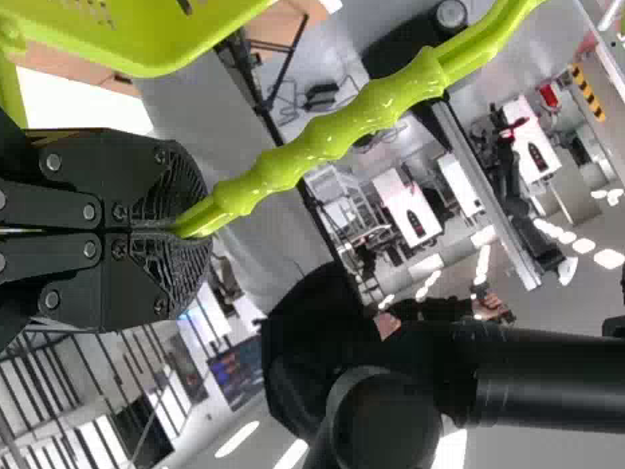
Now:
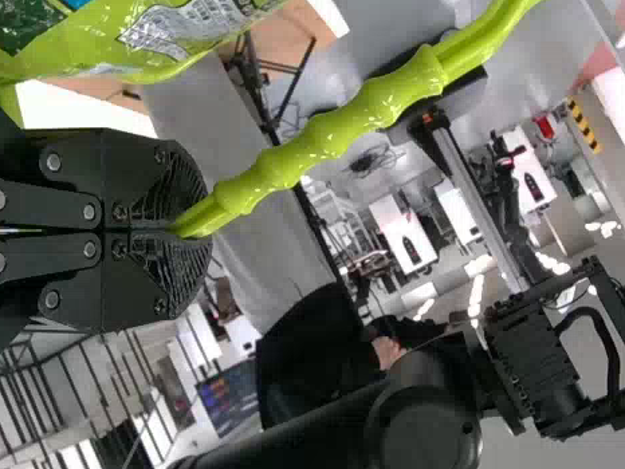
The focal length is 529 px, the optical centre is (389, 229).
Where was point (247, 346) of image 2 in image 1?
[255, 322]
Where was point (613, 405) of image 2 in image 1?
moved
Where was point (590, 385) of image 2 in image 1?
hidden
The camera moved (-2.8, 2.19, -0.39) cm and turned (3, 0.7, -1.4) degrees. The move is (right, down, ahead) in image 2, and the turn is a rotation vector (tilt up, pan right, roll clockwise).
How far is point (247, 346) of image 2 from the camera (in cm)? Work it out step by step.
Match in image 1: (255, 322)
Lens distortion: small
Corrected for the turn = (255, 322) rotated by (-3, -0.7, 1.4) degrees = (244, 348)
Disparity in x = 244 - 247 = -3 px, too small to triangulate
Depth ≈ 741.2 cm
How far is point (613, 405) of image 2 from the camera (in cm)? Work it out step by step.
Match in image 1: it moved, so can't triangulate
Depth ≈ 34.1 cm
